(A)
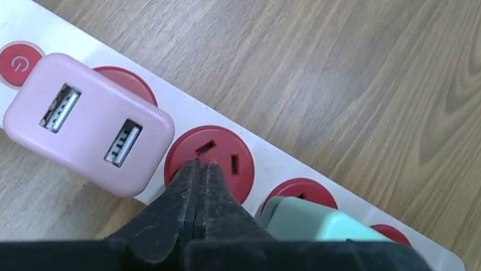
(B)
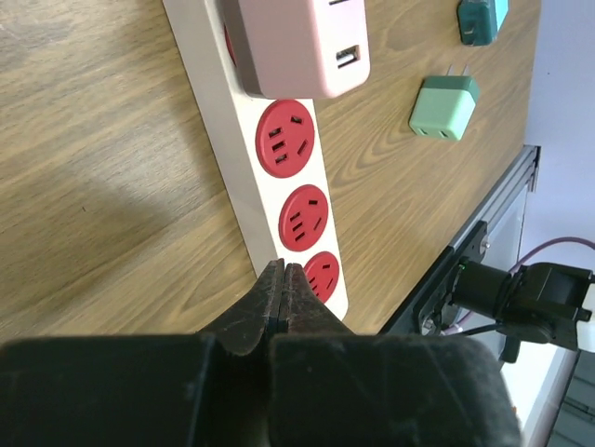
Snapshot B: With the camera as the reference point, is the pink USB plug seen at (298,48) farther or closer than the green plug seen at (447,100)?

Closer.

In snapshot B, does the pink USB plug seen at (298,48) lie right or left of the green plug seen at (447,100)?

Left.

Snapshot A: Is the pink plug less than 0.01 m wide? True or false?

False.

